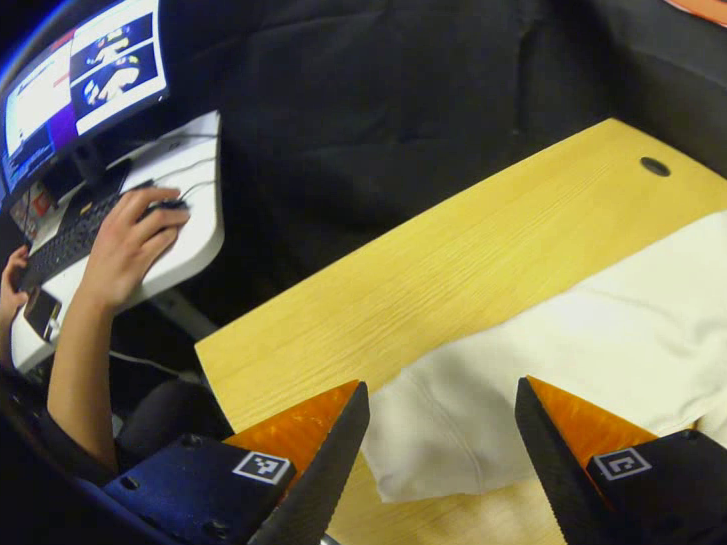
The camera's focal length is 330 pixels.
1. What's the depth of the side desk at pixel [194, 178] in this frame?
Approximately 0.43 m
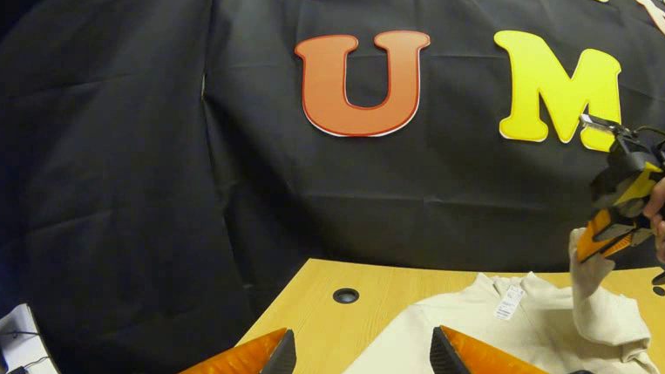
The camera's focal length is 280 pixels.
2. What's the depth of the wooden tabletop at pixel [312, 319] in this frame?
Approximately 0.44 m
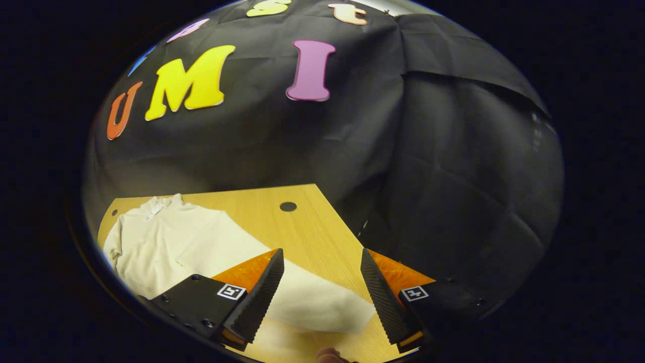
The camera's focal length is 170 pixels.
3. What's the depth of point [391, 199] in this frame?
Approximately 0.72 m
